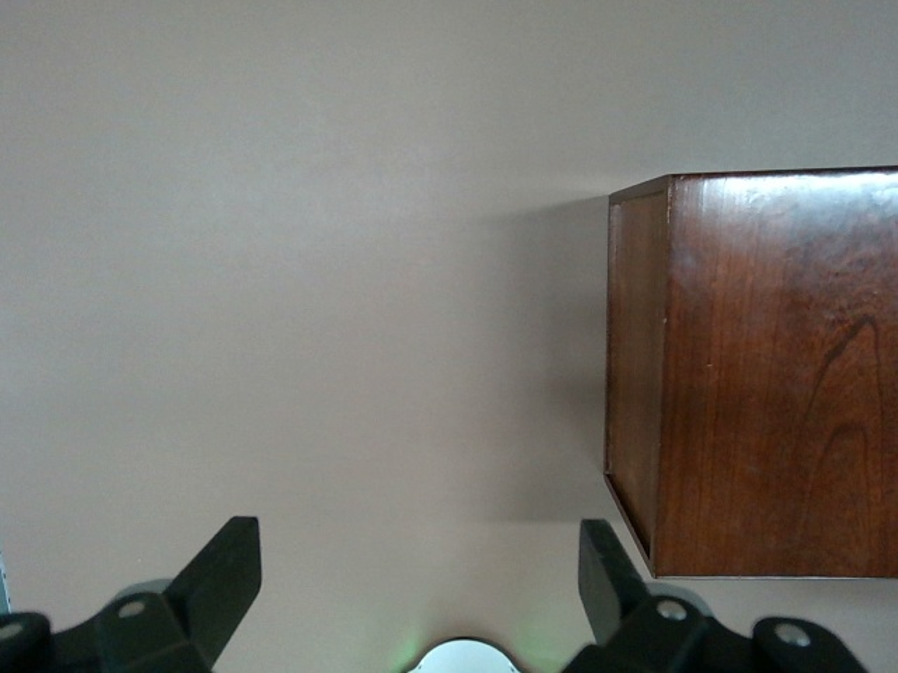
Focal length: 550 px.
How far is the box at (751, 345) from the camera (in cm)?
46.4
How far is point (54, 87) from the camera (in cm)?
63.6
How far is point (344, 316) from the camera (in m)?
0.667
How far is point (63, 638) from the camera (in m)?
0.104
